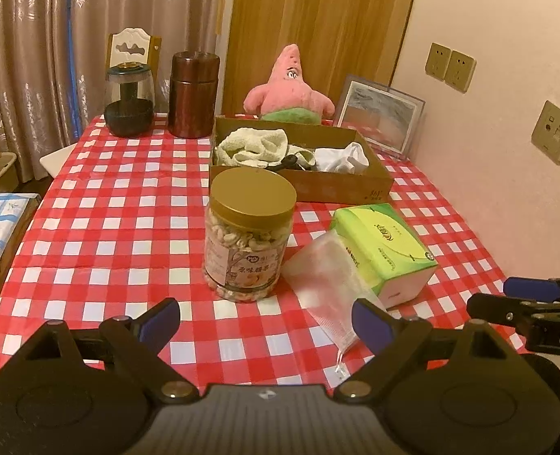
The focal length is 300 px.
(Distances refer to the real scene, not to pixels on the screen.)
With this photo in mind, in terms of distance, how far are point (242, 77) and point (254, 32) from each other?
131 millimetres

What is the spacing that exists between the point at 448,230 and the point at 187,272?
19.96 inches

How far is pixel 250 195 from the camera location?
31.2 cm

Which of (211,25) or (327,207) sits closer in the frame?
(327,207)

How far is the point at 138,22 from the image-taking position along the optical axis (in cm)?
116.5

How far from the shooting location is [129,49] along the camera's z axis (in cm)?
101.2

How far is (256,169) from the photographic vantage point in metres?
0.352

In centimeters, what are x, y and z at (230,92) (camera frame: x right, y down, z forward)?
(-13.3, -37.1, 76.7)

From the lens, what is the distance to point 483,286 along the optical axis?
1.484 feet

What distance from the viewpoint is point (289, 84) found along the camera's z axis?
672mm

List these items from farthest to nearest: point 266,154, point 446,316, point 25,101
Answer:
point 25,101 → point 266,154 → point 446,316

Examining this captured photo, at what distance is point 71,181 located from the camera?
0.472 metres

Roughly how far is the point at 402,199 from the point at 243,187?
424mm

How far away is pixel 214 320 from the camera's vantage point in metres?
0.342

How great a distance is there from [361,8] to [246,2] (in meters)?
0.316

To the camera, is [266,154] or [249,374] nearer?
[249,374]

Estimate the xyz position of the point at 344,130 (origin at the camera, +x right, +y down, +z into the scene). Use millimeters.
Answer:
(154, -230, 685)
